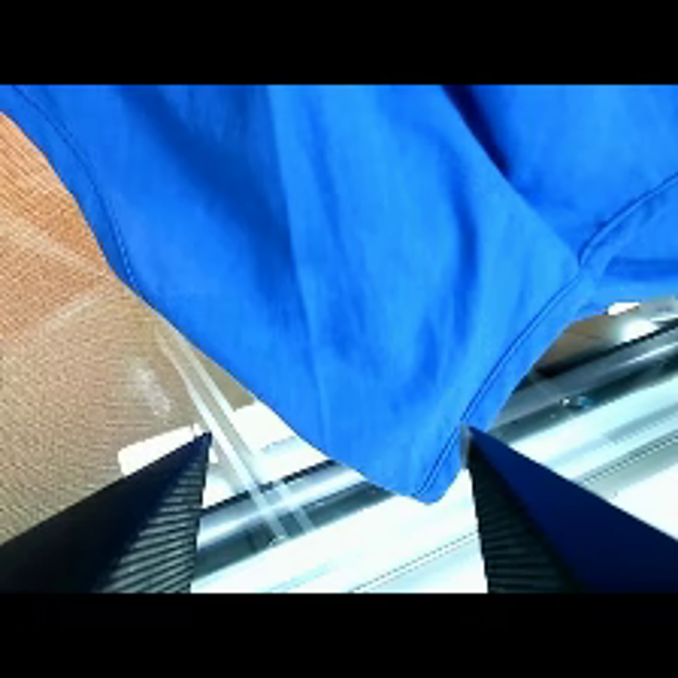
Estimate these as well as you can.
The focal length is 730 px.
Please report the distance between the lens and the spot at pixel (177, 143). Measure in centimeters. 18.7cm
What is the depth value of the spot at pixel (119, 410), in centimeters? 23.2cm
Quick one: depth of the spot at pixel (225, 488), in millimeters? 266mm
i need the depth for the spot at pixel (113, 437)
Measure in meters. 0.234m
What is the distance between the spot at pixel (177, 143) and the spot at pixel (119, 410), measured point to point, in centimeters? 9.0cm
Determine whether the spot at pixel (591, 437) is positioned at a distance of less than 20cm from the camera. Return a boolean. false
